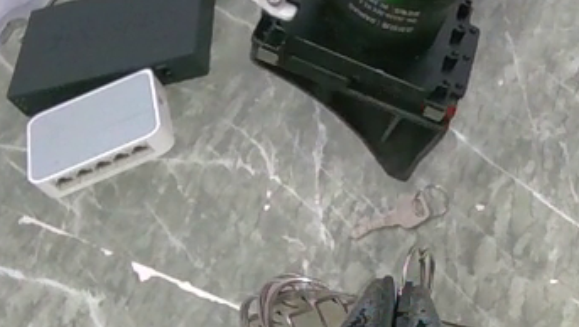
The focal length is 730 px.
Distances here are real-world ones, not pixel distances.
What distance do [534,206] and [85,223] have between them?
0.32 metres

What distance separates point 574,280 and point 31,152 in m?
0.40

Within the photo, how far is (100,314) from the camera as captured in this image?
50.2 centimetres

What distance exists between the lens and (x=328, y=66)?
33.5 cm

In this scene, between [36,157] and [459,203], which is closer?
[459,203]

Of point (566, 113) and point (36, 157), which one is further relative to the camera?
point (36, 157)

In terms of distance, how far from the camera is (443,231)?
17.28 inches

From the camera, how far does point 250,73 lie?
1.900 feet

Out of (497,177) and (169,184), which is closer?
(497,177)

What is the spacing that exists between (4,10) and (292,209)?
0.38 m

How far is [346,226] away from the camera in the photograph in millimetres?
468

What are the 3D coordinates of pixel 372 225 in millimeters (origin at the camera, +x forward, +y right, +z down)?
(461, 54, 39)

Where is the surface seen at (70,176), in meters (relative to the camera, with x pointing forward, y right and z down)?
(0.565, -0.153, 0.010)

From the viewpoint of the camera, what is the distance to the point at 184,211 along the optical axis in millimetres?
525

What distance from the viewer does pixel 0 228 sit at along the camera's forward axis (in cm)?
58.1

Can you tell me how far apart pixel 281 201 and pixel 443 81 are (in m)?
0.20

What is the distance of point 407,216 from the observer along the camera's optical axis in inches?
17.90

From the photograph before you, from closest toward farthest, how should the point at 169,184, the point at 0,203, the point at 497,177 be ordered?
the point at 497,177
the point at 169,184
the point at 0,203

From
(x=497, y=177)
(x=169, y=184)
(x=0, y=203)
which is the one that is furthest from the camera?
(x=0, y=203)

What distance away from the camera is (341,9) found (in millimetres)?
315

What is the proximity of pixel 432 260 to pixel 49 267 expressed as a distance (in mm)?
273

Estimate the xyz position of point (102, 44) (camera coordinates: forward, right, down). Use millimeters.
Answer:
(621, -143, -93)

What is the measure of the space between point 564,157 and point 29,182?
0.40 meters
